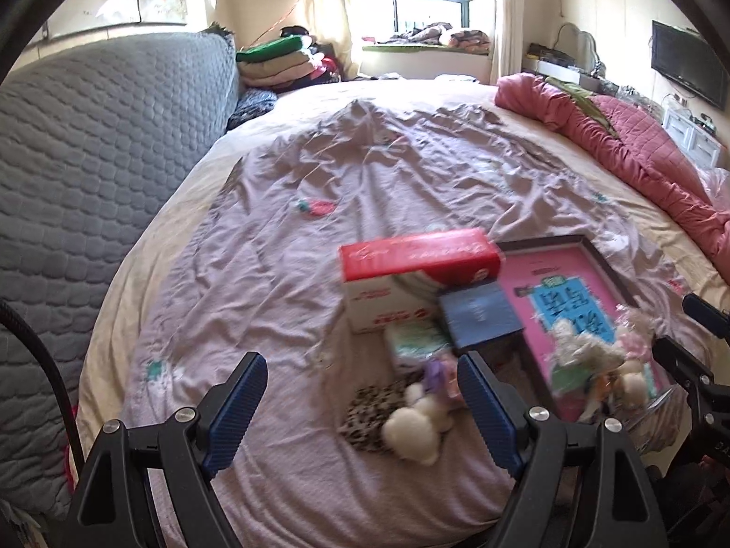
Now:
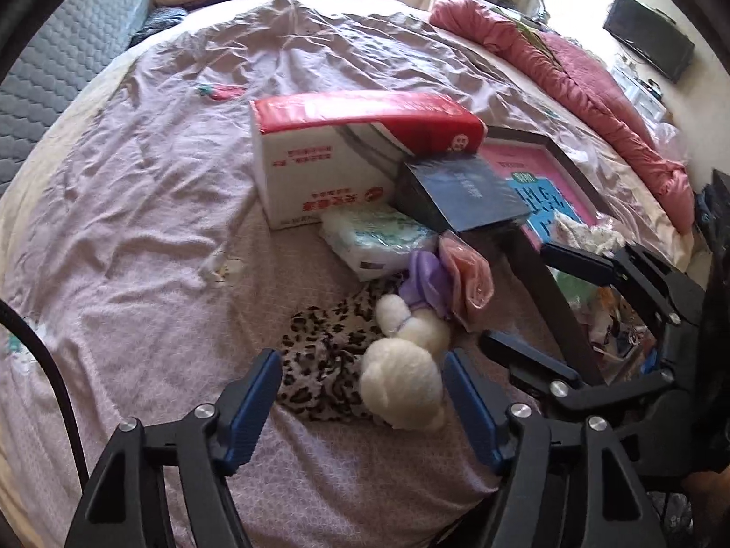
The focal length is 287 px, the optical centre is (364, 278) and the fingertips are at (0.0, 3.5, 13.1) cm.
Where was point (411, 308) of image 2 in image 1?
[425, 392]
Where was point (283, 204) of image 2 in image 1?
[359, 320]
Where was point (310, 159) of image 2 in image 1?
[376, 296]
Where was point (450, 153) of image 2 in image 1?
[474, 283]
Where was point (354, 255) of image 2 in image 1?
[396, 359]
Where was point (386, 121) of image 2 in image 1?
[425, 268]
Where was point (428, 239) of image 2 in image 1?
[443, 351]
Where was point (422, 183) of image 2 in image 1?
[446, 311]
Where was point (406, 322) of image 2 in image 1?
[419, 400]
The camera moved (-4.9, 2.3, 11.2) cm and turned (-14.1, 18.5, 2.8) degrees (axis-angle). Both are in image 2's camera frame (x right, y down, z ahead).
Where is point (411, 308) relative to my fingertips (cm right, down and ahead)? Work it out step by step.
Match in image 1: (425, 392)
Lens distortion: too large to triangulate
Estimated depth: about 14.8 cm
Right of the camera = (x - centre x) * depth / focal length = (411 - 364) * 14.8 / 287 = 2.4 cm
Down from the camera = (y - centre y) * depth / focal length = (308 - 278) * 14.8 / 287 = 1.5 cm
Offset = (right, down, depth) - fingertips = (2.4, 1.5, 14.8) - (0.0, 3.5, 13.1) = (2.4, -2.0, 1.7) cm
If I closed now, would that point be between the fingertips? no
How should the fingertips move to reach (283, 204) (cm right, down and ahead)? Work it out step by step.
Match in image 1: (359, 320)
Lens distortion: too large to triangulate
Estimated depth: about 19.1 cm
Right of the camera: about -5.7 cm
Down from the camera: about -5.2 cm
Offset = (right, down, depth) - fingertips = (-5.7, -5.2, 19.1) - (0.0, 3.5, 13.1) = (-5.7, -8.7, 6.0) cm
If I closed now, would that point be between the fingertips? no
